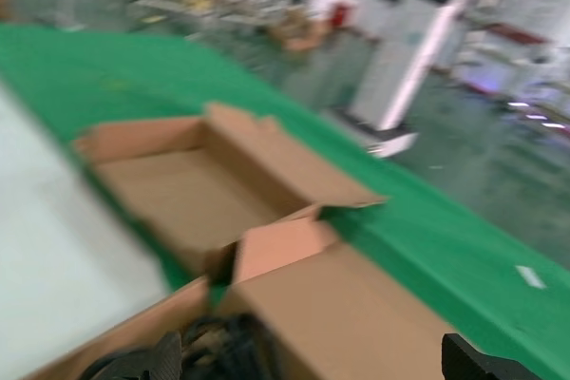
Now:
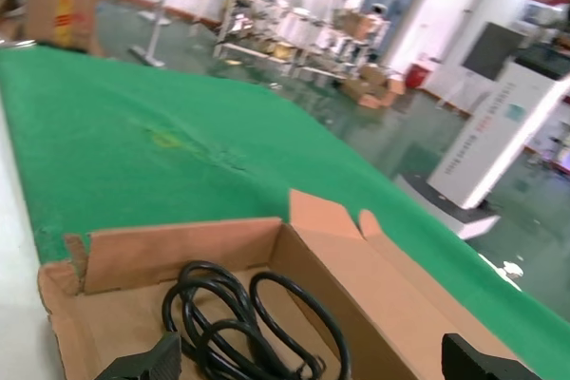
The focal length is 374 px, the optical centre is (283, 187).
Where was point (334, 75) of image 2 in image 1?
[257, 22]
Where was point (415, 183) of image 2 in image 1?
[339, 114]
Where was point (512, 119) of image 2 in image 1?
[412, 44]
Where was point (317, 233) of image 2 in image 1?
[228, 126]
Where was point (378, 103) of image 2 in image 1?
[305, 45]
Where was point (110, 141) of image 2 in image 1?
[73, 87]
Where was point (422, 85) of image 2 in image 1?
[347, 23]
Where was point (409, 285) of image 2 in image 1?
[296, 156]
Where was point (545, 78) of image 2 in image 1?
[433, 4]
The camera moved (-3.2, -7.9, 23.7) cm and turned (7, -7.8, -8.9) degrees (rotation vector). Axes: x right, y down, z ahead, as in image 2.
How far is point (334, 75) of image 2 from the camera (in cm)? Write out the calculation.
Match in image 1: (257, 22)
Lens distortion: small
Without the rotation = (257, 22) rotated by (-7, 7.8, 8.9) degrees = (329, 75)
Disparity in x = 329 - 334 = -5 px, too small to triangulate
Depth ≈ 513.4 cm
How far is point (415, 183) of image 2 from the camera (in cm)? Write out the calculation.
Match in image 1: (339, 114)
Lens distortion: small
Without the rotation = (339, 114) rotated by (-7, 7.8, 8.9) degrees = (398, 173)
Disparity in x = 398 - 415 = -17 px
Pixels from centre = 398 - 283 = 115 px
Depth = (focal length × move right - pixels from centre × move ahead) / disparity = (374 × (-3.2) - 115 × 23.7) / (-17) = (-1196.8 - 2725.5) / (-17) = -3922.3 / (-17) = 230.7 cm
